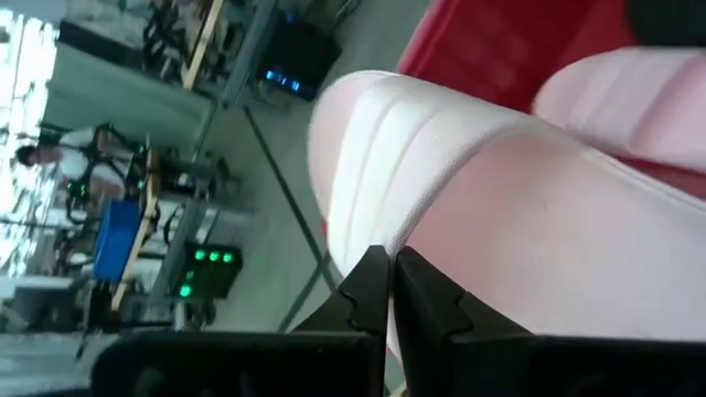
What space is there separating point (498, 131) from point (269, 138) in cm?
338.7

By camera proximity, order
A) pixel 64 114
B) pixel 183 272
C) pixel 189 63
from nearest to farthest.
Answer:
pixel 189 63
pixel 183 272
pixel 64 114

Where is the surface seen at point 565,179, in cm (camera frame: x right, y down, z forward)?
(7.5, -0.8, 12.7)

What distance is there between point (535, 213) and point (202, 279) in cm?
342.8

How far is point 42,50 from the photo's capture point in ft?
11.643

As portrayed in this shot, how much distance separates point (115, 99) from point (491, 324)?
17.138 ft

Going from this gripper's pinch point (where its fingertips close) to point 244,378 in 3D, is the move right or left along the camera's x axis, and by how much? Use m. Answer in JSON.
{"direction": "left", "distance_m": 0.021}

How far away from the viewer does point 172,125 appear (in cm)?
461.8

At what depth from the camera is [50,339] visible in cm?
356.1

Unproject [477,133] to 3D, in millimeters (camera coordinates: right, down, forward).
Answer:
(35, -20, 102)

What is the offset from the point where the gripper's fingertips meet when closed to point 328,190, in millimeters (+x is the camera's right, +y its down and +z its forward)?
(-22, -24, 36)

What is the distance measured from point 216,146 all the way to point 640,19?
15.236ft

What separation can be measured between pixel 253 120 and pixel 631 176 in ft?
12.737

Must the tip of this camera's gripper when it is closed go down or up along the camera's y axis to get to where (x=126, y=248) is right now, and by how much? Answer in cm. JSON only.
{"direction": "down", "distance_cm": 36.4}

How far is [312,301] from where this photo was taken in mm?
2347

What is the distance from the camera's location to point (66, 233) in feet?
11.621

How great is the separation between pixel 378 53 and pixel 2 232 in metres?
3.867

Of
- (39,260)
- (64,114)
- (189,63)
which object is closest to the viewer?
(189,63)

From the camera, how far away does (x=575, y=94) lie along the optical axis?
14.78 inches

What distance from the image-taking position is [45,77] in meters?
3.656

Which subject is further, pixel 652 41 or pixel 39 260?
pixel 39 260

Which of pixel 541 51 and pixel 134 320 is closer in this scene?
pixel 541 51

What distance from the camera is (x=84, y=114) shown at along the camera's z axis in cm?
416.1

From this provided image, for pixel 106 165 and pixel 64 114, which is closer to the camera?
pixel 106 165

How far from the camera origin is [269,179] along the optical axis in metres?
3.136

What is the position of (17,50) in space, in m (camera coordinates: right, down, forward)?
(-3.324, -1.493, 3.476)

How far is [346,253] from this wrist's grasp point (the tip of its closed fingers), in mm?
23
